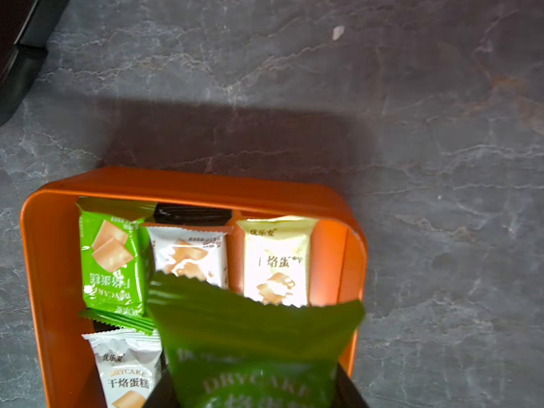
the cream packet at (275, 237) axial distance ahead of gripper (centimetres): 10.1
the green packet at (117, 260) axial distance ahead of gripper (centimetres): 9.5
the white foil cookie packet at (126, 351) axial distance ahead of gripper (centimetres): 8.6
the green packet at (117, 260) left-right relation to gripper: left
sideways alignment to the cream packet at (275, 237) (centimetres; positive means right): 1.4
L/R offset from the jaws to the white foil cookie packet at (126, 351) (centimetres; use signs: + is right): -9.0
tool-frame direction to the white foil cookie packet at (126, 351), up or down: down
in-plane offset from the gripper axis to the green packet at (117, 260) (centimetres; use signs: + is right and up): [-8.6, -2.7]
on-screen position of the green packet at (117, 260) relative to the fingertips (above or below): above
